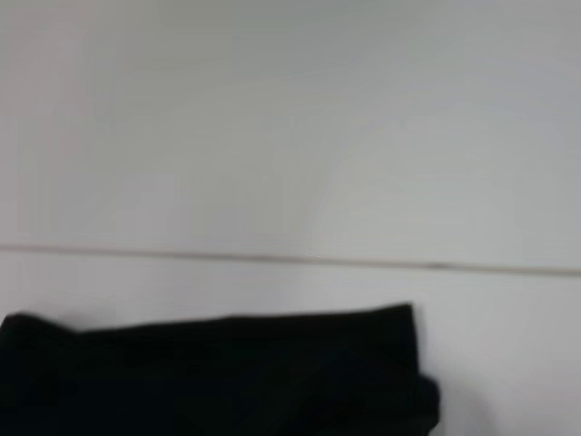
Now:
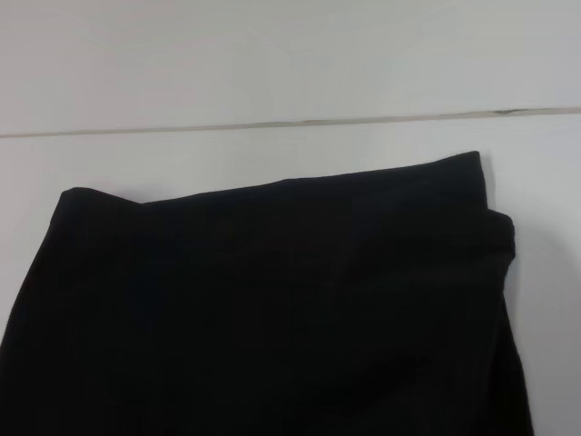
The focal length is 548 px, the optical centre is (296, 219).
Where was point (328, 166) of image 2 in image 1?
[272, 303]
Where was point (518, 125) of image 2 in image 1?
[448, 278]
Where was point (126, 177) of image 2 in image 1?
[71, 300]
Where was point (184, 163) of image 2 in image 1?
[132, 288]
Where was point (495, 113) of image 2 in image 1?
[428, 264]
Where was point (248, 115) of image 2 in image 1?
[199, 245]
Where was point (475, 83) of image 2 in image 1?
[410, 233]
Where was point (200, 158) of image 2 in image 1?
[148, 285]
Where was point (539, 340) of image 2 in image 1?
out of view
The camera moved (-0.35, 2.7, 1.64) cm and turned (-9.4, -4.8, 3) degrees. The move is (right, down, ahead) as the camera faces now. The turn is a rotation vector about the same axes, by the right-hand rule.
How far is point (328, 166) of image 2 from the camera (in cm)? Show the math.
Match in image 1: (272, 303)
Lens distortion: small
Corrected for the turn = (272, 303) rotated by (9.4, 4.8, -3) degrees = (320, 212)
Disparity in y = 212 - 166 = 46 px
Pixels from centre = 212 - 219 = -7 px
Depth = (focal length * move down - pixels from centre * move ahead) / disparity = (548 * 2.7 - (-7) * 1.64) / 46 = (1479.6 - (-11.48)) / 46 = 1491.08 / 46 = 32.4 cm
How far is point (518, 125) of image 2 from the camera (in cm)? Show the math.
Match in image 1: (448, 278)
Lens distortion: small
Corrected for the turn = (448, 278) rotated by (9.4, 4.8, -3) degrees = (499, 179)
Disparity in y = 179 - 125 = 54 px
Pixels from centre = 179 - 219 = -40 px
Depth = (focal length * move down - pixels from centre * move ahead) / disparity = (548 * 2.7 - (-40) * 1.64) / 54 = (1479.6 - (-65.6)) / 54 = 1545.2 / 54 = 28.6 cm
